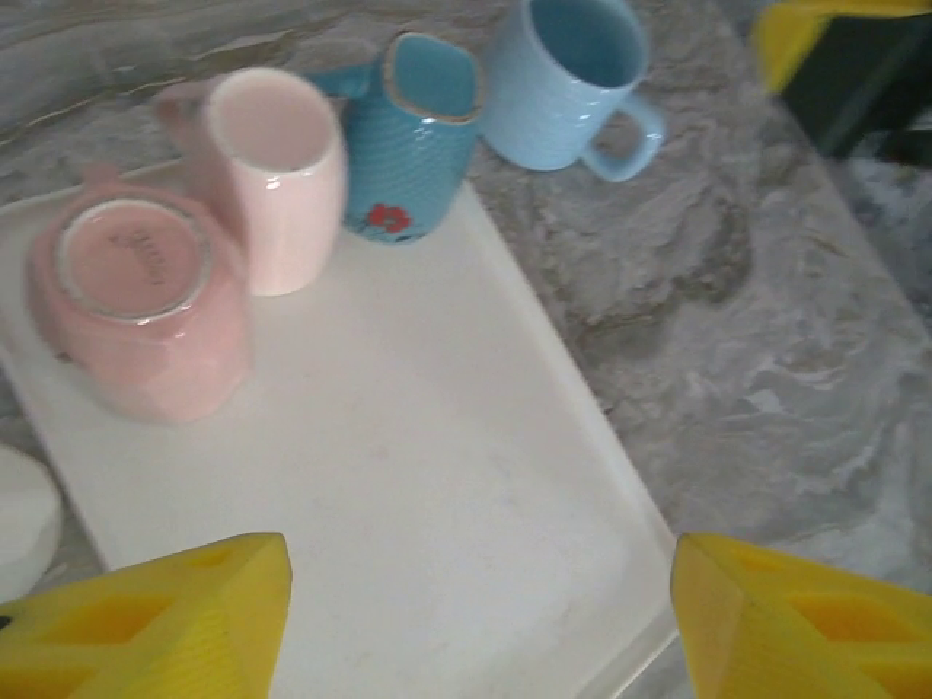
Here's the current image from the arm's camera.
Prompt: Wiping the photo from its left edge toward its right edge, which gets reached sooner, the tall pale pink cup or the pink faceted ceramic mug at [133, 313]?
Options: the pink faceted ceramic mug | the tall pale pink cup
Response: the pink faceted ceramic mug

Prompt: If the robot finishes with the pink faceted ceramic mug at [133, 313] and moves on to the tall pale pink cup, is its sideways motion in the image to the left or right?
Options: left | right
Response: right

